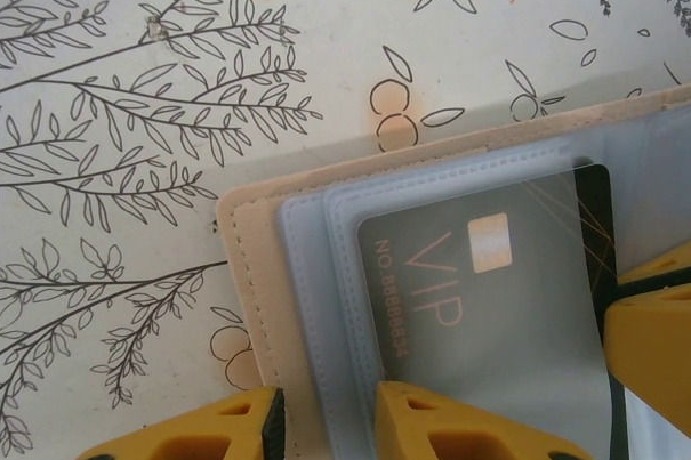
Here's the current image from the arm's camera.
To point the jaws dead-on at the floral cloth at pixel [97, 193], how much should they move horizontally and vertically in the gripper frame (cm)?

left: 4.7, then up: 4.1

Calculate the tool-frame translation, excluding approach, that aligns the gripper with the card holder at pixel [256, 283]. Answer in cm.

left: 1.5, then up: 2.3

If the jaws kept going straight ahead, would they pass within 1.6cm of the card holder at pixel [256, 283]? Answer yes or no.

No.

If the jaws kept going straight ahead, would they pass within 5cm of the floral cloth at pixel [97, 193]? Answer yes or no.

No.

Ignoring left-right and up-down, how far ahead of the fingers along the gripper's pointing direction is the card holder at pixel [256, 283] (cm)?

1.1

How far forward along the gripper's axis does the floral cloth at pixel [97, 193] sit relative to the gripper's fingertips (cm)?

1.5

